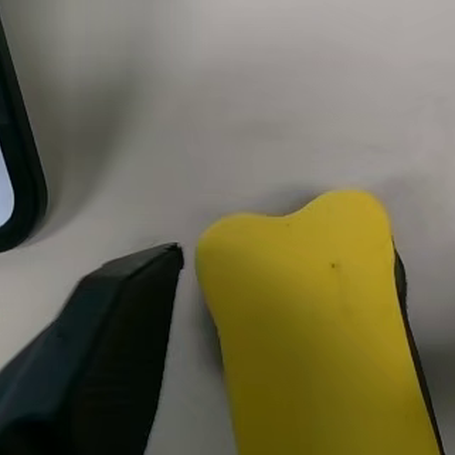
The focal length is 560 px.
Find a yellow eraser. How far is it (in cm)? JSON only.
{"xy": [326, 370], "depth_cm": 8.8}
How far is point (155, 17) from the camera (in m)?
0.107
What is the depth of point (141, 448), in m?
0.079
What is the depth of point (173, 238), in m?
0.110
